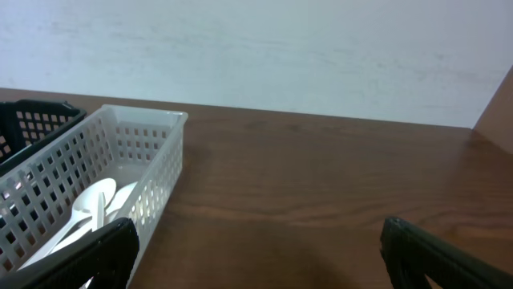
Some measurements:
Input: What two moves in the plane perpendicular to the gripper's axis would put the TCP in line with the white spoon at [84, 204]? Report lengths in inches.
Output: 7.9 left; 4.7 down
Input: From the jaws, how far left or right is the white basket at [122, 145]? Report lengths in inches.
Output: 7.7 left
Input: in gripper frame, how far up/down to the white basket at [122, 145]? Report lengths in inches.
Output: 3.5 down
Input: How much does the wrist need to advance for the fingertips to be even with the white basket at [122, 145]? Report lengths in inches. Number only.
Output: 10.7
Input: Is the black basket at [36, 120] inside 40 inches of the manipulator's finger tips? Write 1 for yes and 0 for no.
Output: 1
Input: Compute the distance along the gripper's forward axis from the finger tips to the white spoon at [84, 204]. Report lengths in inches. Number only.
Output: 6.8
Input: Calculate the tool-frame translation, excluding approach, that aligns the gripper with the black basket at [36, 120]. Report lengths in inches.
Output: 12.1 left; 2.0 down
